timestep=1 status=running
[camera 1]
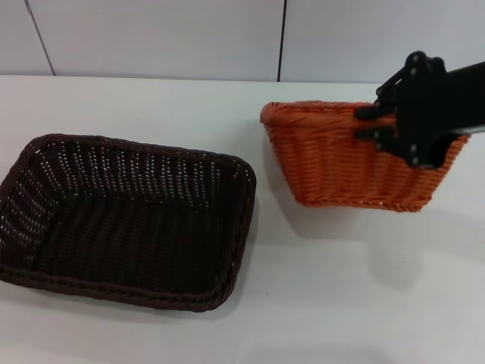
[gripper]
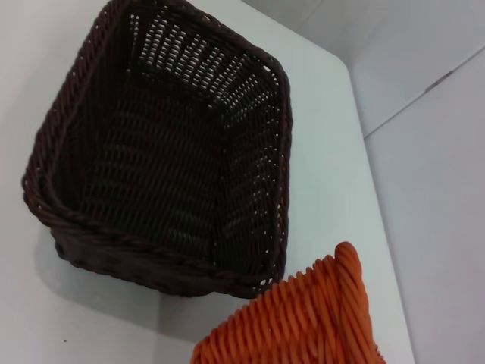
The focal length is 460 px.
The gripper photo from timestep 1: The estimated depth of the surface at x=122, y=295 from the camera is 15.1in.
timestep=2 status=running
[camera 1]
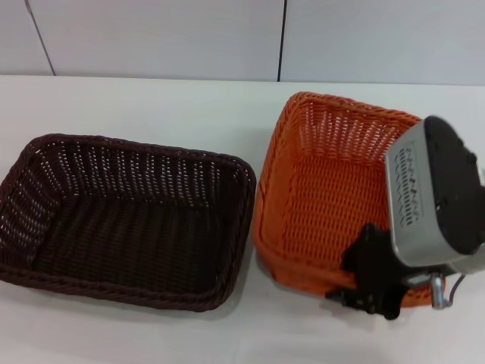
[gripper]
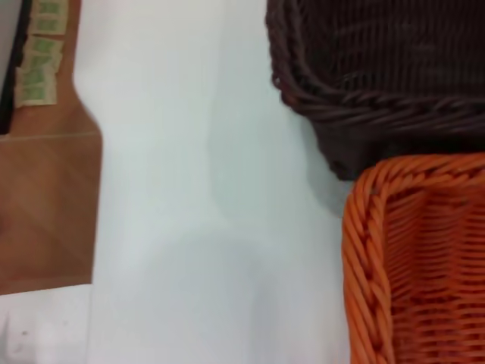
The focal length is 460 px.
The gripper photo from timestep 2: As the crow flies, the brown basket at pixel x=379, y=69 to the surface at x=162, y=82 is 6.0in.
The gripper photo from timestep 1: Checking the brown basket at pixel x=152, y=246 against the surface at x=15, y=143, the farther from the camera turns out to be the surface at x=15, y=143.
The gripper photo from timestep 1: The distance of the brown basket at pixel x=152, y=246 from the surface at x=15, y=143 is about 7.0in.
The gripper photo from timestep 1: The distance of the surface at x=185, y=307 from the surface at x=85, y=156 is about 6.3in.
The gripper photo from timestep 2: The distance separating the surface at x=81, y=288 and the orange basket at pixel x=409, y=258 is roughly 7.1in.
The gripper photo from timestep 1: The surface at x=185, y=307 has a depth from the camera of 16.2in.
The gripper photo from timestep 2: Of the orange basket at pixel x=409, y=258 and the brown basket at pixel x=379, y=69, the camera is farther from the brown basket.
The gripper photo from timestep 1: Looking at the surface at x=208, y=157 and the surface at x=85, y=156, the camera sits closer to the surface at x=85, y=156.
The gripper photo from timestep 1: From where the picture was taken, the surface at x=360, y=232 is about 24.2in away.
